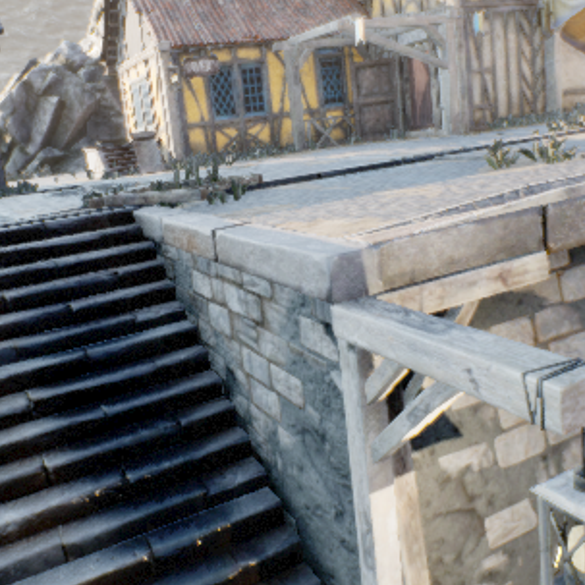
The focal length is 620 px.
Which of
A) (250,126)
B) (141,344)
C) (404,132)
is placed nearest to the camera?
(141,344)

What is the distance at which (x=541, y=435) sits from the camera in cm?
485

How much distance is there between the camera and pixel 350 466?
4.00m

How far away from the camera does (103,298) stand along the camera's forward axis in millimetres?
6109

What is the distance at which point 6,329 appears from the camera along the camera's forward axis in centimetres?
566

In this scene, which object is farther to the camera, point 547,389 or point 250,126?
point 250,126

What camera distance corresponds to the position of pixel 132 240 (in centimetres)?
687

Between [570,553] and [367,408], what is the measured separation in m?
1.25

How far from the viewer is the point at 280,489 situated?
5.12 metres

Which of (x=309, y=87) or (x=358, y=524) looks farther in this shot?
(x=309, y=87)

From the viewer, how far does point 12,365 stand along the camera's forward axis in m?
5.47

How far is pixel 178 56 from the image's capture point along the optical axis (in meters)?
14.6

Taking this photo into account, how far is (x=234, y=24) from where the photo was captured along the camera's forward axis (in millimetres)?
14998

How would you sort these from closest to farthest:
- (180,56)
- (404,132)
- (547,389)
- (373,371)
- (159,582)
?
(547,389) < (373,371) < (159,582) < (180,56) < (404,132)

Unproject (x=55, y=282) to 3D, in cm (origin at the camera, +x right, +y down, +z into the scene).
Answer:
(-247, -12, 616)

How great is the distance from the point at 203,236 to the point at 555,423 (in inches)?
134

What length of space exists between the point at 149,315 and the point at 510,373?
4178 millimetres

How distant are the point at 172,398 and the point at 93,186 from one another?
26.4 feet

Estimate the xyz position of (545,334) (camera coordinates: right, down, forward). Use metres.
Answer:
(1.84, 0.28, 4.88)

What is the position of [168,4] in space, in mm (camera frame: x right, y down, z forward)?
(-3141, -7300, 14744)

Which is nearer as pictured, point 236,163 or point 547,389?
point 547,389

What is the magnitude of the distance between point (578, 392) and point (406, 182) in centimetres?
477

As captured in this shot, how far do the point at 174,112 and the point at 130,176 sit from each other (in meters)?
1.94
